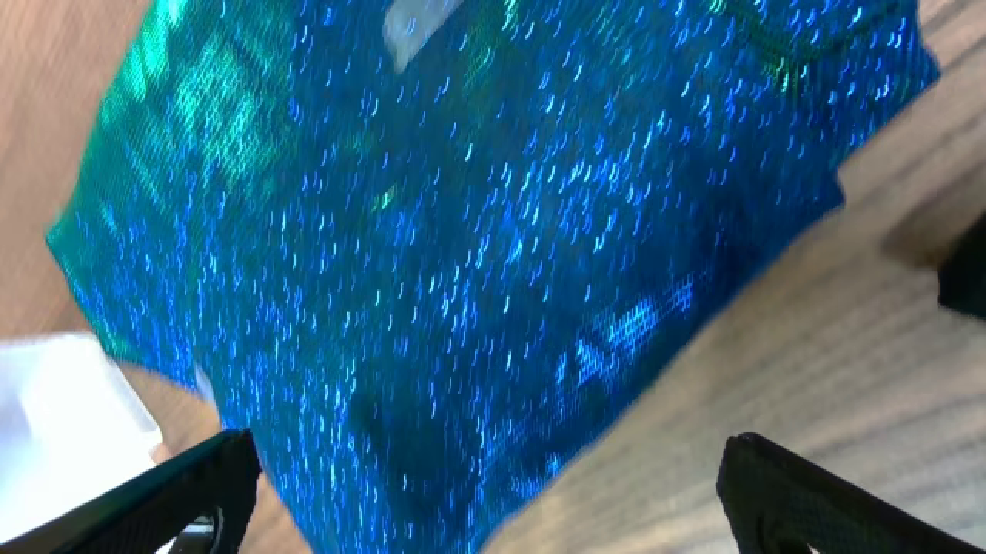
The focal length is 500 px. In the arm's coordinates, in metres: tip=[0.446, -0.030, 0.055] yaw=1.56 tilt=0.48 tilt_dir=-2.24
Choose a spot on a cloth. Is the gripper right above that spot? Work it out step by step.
Cloth: at (429, 246)
Going straight down, the gripper lands at: (566, 362)
Gap right in the picture ≈ -0.047 m
Gap up in the picture ≈ 0.033 m
Picture right, in the arm's axes = (cos(yaw), sin(yaw)) = (cos(1.56), sin(1.56)) = (0.011, 1.000)
Picture up, in the arm's axes = (-sin(yaw), cos(yaw)) = (-1.000, 0.011)
Move = gap right · picture right + gap up · picture up = -0.047 · (0.011, 1.000) + 0.033 · (-1.000, 0.011) = (-0.034, -0.047) m
Target = tip + move = (0.446, -0.030) + (-0.034, -0.047) = (0.412, -0.077) m
Distance to move = √((-0.034)² + (-0.047)²) = 0.058 m
Lined up (within 0.02 m)? 0.058 ≥ 0.02, so no
